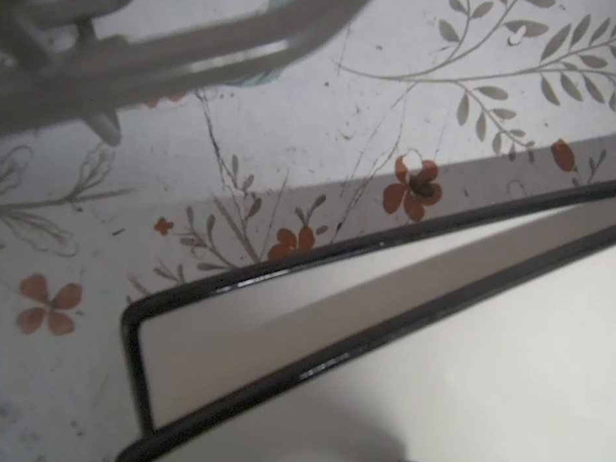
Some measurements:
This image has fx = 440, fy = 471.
Depth to pixel column 150, row 193, please. [m]
0.101

Estimate the camera's range to pixel column 357, row 48. [m]
0.113

At what distance from the camera does pixel column 567, row 167 appear in m?
0.133

